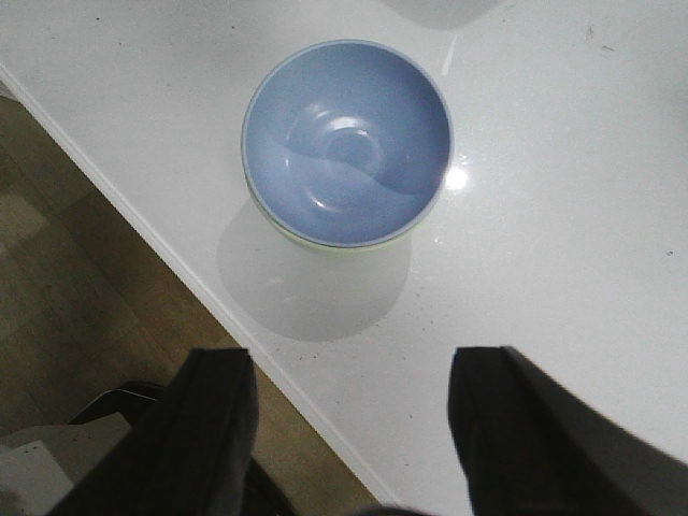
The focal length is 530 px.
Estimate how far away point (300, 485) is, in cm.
98.9
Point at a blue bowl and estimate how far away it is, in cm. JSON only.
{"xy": [347, 140], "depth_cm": 39.0}
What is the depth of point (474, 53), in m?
0.463
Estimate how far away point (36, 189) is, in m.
1.201
